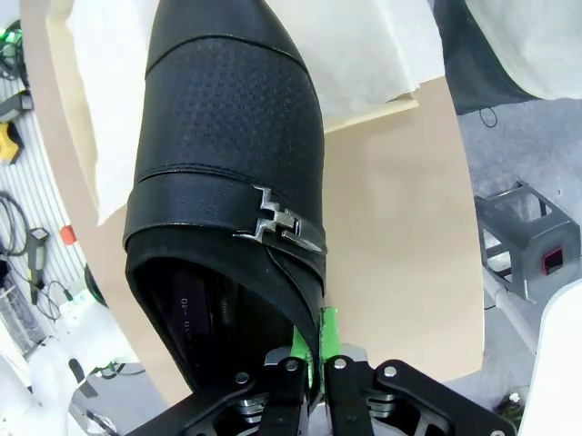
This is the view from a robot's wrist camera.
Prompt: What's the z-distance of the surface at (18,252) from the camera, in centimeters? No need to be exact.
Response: 69 cm

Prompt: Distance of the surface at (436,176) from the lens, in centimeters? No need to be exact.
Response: 37 cm

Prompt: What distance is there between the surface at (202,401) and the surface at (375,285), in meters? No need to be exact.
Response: 0.36 m

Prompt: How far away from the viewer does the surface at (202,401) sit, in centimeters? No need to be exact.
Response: 9 cm

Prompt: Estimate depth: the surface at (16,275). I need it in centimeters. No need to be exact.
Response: 72 cm

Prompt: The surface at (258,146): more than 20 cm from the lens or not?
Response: no

